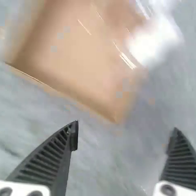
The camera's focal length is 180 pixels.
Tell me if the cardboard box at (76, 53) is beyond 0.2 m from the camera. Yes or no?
Yes.
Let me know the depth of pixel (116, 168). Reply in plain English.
Pixel (116, 168) has a depth from the camera of 0.269 m.
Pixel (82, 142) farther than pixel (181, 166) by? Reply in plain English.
Taking pixel (181, 166) as the reference, pixel (82, 142) is farther away by 0.174 m.
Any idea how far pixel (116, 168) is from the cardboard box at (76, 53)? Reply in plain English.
As the crow flies, pixel (116, 168) to the cardboard box at (76, 53) is 0.178 m.
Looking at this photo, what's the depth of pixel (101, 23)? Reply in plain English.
From the viewpoint of this photo, pixel (101, 23) is 0.285 m away.
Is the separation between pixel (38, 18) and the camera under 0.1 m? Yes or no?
No.
